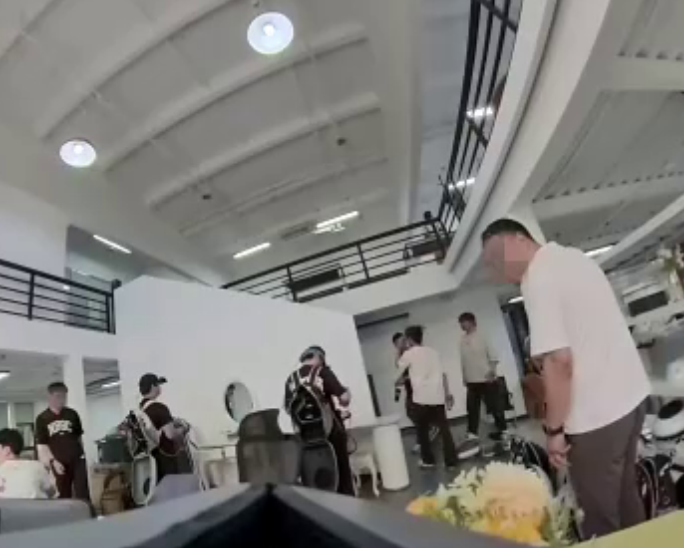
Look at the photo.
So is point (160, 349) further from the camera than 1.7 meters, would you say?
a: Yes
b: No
a: Yes
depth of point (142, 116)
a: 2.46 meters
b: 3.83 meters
b: 3.83 meters
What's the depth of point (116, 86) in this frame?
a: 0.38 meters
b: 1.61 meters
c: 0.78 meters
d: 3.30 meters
d: 3.30 meters
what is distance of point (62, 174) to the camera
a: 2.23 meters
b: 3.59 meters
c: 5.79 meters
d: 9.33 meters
b: 3.59 meters
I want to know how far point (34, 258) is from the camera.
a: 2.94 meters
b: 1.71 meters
a: 2.94 meters
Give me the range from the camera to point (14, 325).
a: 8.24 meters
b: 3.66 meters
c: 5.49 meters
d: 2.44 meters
d: 2.44 meters
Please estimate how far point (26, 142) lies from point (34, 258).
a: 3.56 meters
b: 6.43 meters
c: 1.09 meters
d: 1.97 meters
d: 1.97 meters
